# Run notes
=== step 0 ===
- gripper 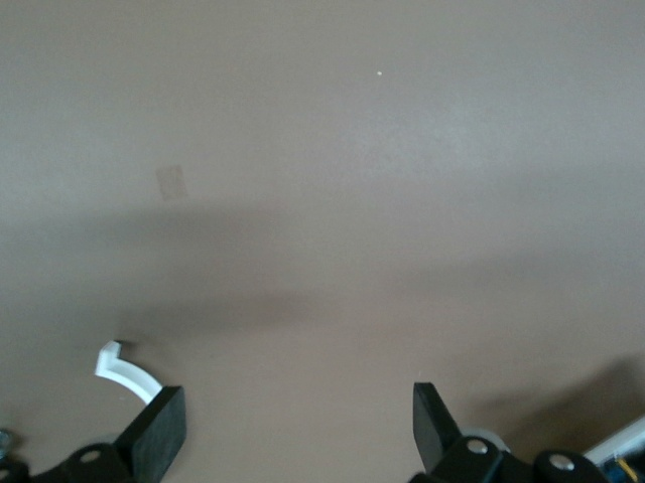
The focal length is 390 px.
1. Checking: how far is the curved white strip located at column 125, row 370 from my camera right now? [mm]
375 mm
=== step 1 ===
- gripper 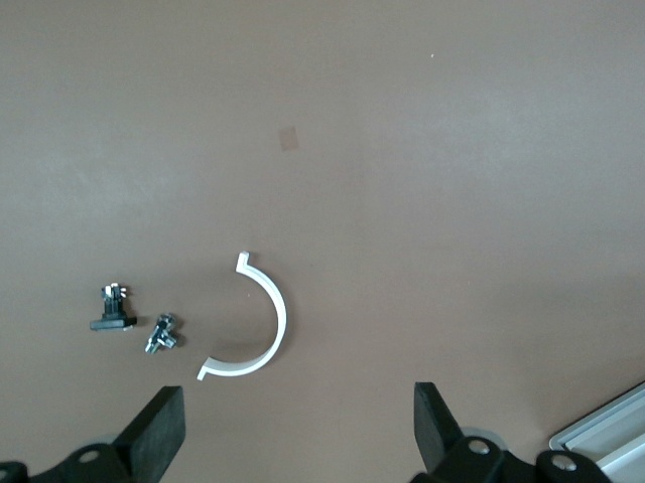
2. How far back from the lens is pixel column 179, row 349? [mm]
572 mm
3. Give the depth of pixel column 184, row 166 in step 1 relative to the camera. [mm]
539 mm
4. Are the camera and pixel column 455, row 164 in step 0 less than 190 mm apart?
No
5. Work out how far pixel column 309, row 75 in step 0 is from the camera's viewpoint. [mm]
354 mm
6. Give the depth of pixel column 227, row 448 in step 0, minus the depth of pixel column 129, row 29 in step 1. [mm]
-105 mm
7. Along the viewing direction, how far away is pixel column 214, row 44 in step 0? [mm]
342 mm
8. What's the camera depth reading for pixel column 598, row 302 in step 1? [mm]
529 mm
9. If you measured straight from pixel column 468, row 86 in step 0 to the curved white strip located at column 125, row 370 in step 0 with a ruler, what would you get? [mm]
427 mm
